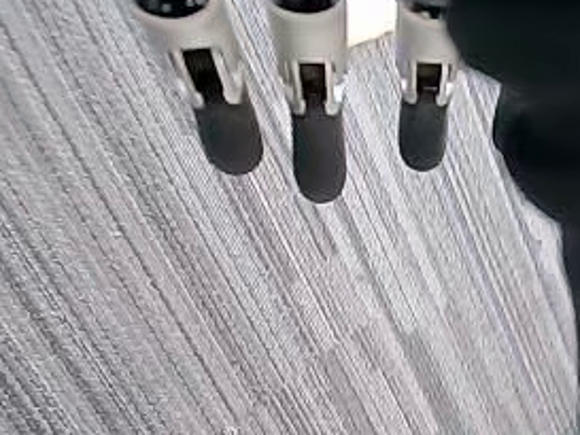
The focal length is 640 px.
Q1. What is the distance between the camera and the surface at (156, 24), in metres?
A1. About 0.133 metres.

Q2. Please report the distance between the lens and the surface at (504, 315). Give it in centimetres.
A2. About 77.2 centimetres.

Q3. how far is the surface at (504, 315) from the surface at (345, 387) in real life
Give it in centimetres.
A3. About 25.9 centimetres.

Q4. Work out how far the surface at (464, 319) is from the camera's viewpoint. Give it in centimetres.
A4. About 73.7 centimetres.

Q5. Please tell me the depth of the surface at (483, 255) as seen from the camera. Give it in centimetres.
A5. About 76.6 centimetres.

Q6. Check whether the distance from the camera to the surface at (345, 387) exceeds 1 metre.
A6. Nope.

